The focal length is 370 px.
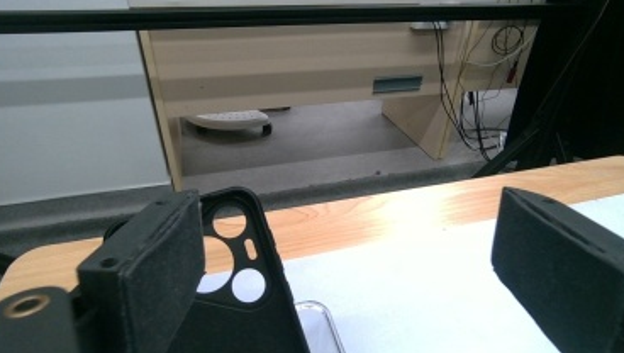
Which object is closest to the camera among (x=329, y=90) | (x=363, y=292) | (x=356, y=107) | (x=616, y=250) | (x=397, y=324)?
(x=616, y=250)

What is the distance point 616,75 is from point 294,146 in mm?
1260

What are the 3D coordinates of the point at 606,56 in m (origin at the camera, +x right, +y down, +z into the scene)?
(0.966, -0.393, 1.212)

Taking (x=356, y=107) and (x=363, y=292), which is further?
(x=356, y=107)

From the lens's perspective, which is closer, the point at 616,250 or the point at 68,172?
the point at 616,250

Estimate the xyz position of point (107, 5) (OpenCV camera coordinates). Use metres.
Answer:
(-0.571, -0.476, 1.026)

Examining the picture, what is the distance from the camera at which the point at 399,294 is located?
0.294 m

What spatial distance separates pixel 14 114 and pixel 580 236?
1.414 m

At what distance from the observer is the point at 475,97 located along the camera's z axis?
65.53 inches

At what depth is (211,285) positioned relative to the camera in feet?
0.966

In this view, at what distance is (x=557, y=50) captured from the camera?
4.064 ft

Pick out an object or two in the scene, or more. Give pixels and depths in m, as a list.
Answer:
- case [239, 321]: 0.183 m
- wooden desk [290, 67]: 1.324 m

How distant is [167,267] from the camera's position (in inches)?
3.03

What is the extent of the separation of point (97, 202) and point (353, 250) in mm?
1301

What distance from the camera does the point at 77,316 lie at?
0.202 ft

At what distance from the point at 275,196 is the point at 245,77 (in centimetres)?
46.9

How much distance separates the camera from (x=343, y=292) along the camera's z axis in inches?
11.57

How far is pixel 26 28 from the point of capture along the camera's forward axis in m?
0.758
